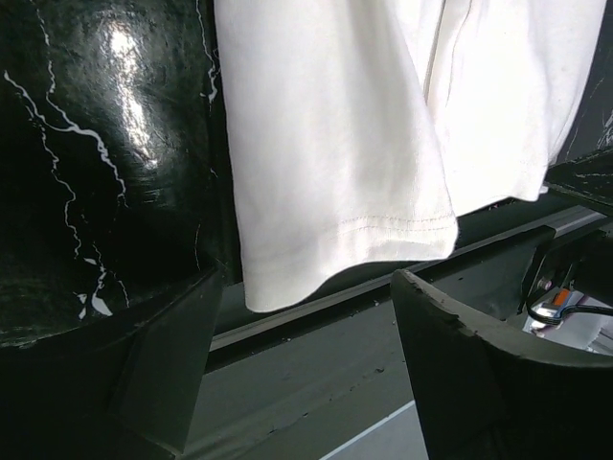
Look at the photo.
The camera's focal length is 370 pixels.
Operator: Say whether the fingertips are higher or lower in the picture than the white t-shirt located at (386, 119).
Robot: Lower
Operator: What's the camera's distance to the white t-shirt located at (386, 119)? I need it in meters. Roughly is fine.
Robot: 0.15 meters
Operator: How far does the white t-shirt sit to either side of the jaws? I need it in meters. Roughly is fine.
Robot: Right by 0.03 meters
